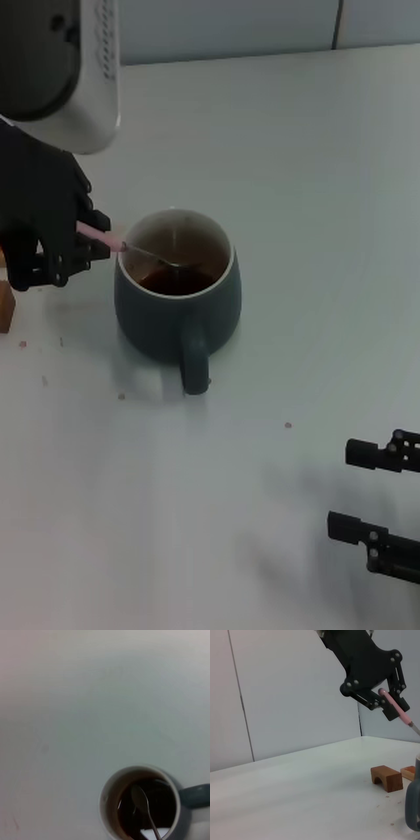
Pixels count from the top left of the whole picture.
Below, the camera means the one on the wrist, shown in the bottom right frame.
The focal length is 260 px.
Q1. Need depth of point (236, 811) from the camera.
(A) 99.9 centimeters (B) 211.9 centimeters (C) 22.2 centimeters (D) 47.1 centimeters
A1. (D) 47.1 centimeters

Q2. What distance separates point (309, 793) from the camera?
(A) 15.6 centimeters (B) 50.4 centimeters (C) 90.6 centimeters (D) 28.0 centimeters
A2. (B) 50.4 centimeters

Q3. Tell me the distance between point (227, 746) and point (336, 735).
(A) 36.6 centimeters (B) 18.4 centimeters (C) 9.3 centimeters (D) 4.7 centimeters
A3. (A) 36.6 centimeters

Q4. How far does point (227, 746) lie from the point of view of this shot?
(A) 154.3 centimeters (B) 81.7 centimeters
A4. (B) 81.7 centimeters

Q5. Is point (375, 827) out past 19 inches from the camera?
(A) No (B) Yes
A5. (A) No

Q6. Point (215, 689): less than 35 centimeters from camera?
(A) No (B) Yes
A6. (A) No

